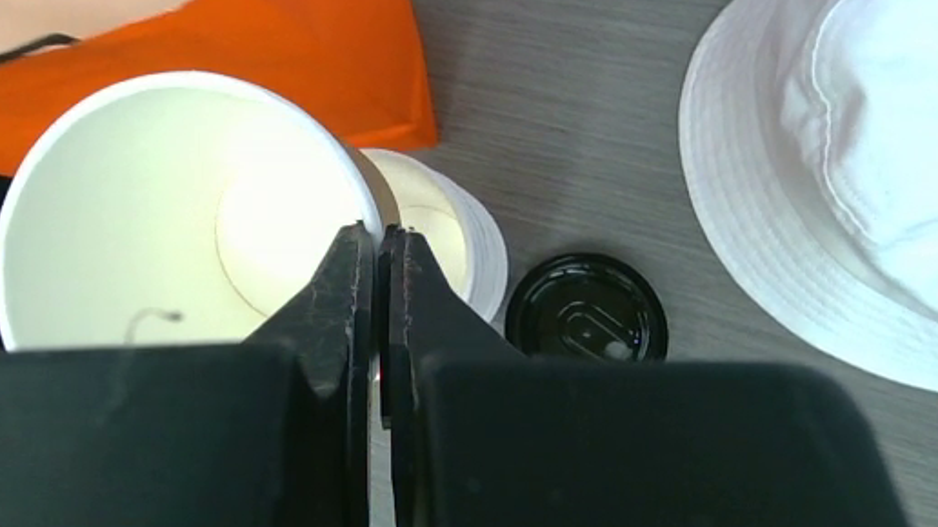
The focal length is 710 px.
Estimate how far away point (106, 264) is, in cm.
17.5
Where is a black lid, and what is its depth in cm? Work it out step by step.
Position in the image: (582, 306)
Endpoints: (512, 299), (662, 313)
Span in pixels = √((662 - 512)² + (313 - 299)²) = 151 px
Real span ≈ 8.3 cm
Depth = focal length × real span / span in pixels = 710 × 8.3 / 151 = 39.0 cm
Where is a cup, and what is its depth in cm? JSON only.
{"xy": [182, 202], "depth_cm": 19.4}
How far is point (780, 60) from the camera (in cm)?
34.8
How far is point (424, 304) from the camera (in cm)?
10.0
